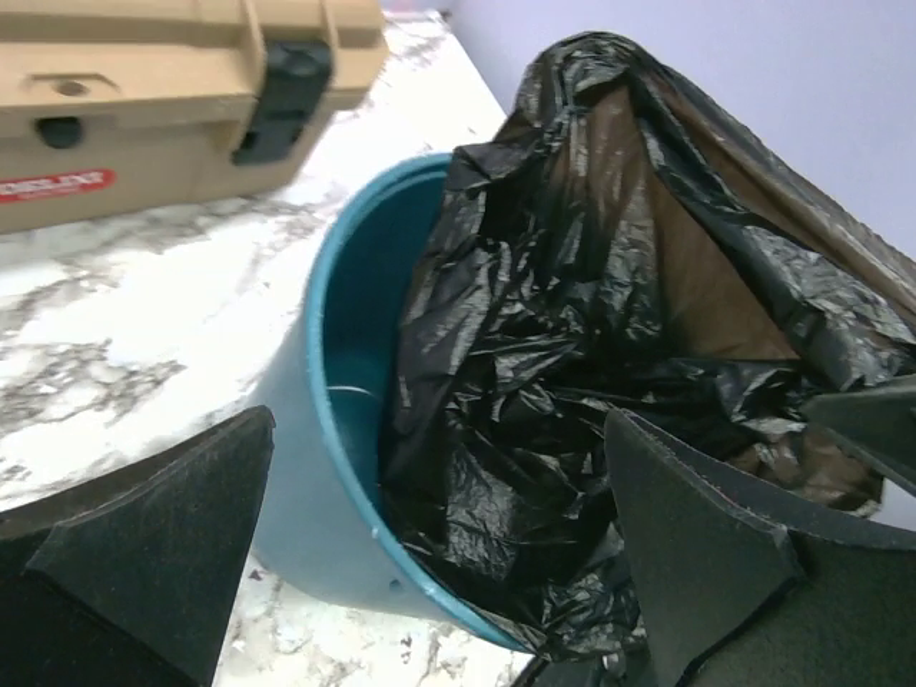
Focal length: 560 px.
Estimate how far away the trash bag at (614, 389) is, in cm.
21.0
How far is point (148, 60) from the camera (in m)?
0.311
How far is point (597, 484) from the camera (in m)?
0.232
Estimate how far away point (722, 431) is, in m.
0.217
